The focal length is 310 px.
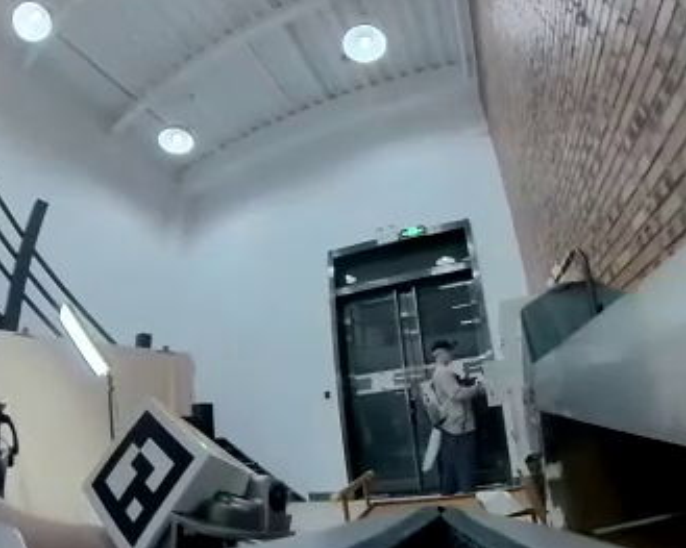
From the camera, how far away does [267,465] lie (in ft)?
12.310

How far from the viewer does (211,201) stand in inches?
227.59

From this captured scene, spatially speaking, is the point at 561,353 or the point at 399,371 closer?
the point at 561,353

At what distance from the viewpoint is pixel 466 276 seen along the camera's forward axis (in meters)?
3.656

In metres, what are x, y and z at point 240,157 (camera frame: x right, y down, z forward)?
(-1.835, -2.064, 5.860)

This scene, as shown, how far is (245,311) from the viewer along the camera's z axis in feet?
15.240

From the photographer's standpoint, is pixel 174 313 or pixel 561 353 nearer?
pixel 561 353

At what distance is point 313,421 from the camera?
12.094 feet

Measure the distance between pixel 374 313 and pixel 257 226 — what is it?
234.9cm

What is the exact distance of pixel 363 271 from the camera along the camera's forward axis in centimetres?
422.0

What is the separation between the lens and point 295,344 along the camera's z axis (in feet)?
13.570

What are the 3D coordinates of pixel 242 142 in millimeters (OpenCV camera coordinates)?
(-1859, -2380, 5986)

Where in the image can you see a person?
(451, 386)

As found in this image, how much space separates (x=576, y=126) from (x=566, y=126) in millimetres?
142

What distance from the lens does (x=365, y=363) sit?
12.472 feet

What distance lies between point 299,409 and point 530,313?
3.502 m

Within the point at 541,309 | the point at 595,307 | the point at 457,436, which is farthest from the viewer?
the point at 457,436

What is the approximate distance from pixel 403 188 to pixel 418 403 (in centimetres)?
281.4
